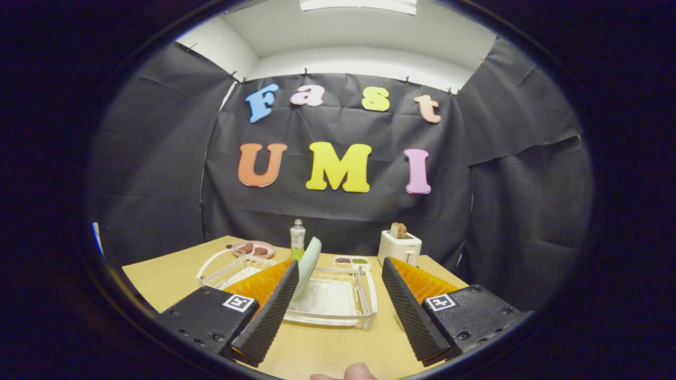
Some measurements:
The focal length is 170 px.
What's the 3D distance the toaster located at (399,247) to point (232,266) in cm? Return JSON. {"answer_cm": 57.1}
Estimate the distance between the camera and point (458,275). (Unit: cm) Return JSON. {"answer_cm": 82.6}
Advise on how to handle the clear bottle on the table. Grip it gently around the body and keep it upright so it doesn't tip or spill.
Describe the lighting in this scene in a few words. Bright, even indoor lighting.
Next: point (213,184) or point (390,244), which is closer to the camera? Return JSON. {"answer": "point (390,244)"}
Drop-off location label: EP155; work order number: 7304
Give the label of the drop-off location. EP155
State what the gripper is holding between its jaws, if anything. The gripper's jaws are open and it doesn't appear to be holding anything between them.
Please tell me the depth of the toaster located at (399,247) as seen from the camera. (Unit: cm) Return JSON. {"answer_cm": 56.1}
